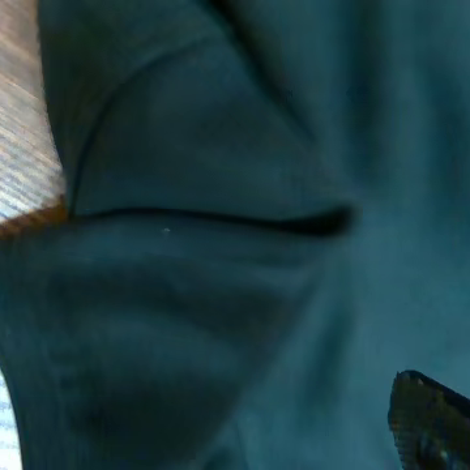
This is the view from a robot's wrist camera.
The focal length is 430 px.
> With respect to the gripper, is the garment at pixel (336,157) located on the left or on the right?
Right
> How far must I push the gripper forward so the fingertips line up with the garment at pixel (336,157)? Round it.
7cm
> To get the garment at pixel (336,157) straight ahead of the gripper, up or down in its camera view?
Up
